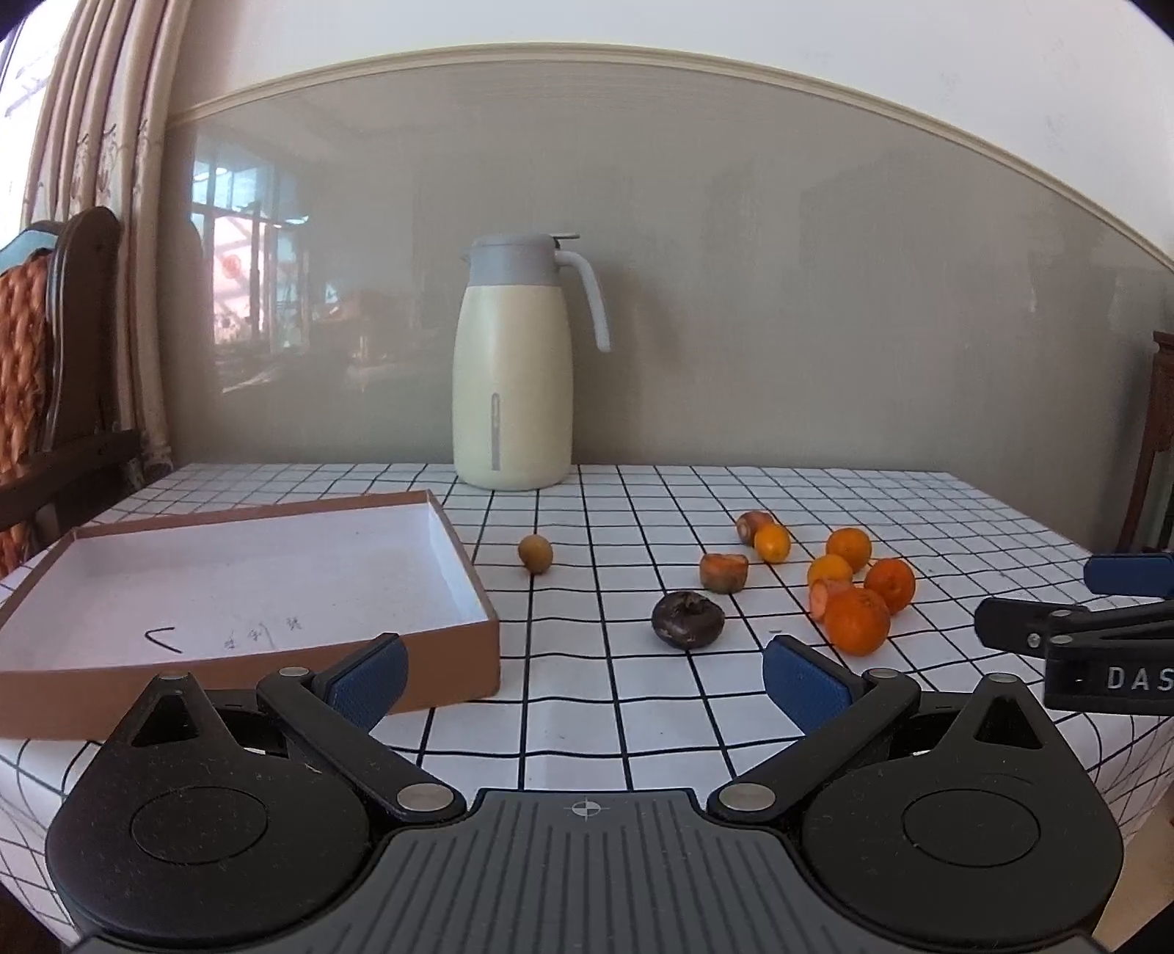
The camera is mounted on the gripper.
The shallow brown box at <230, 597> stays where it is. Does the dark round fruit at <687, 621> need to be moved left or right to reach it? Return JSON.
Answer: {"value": "left"}
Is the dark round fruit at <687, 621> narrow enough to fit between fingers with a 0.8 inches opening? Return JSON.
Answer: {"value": false}
